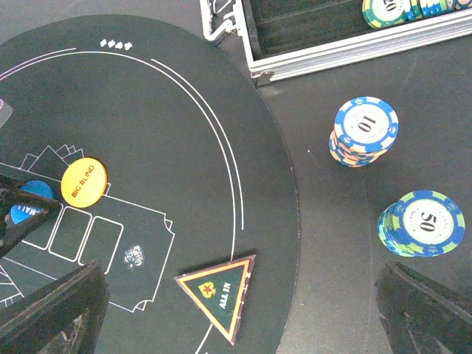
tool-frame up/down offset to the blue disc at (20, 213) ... 7.2 cm down.
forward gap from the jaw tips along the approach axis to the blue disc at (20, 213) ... 14.7 cm.
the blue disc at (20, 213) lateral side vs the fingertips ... Left.
